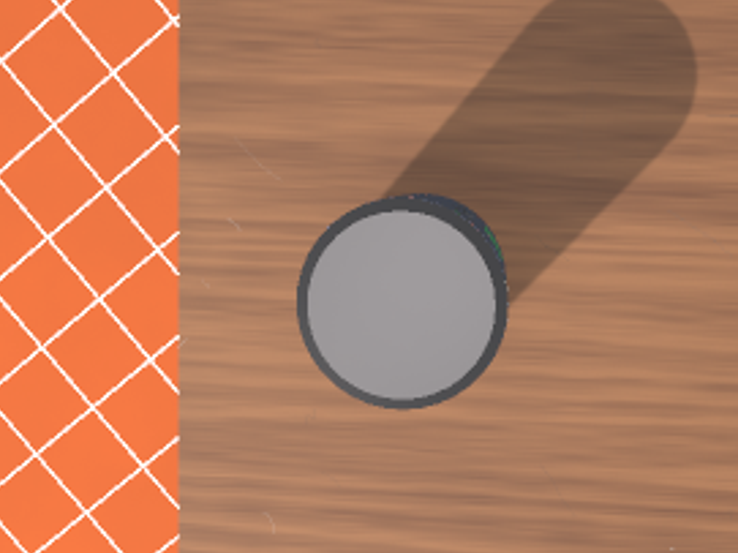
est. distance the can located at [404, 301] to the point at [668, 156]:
6.4 in.
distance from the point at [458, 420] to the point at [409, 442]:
0.9 in.
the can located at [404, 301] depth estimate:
15.8 in.
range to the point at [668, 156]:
20.1 in.
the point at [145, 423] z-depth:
21.2 in.
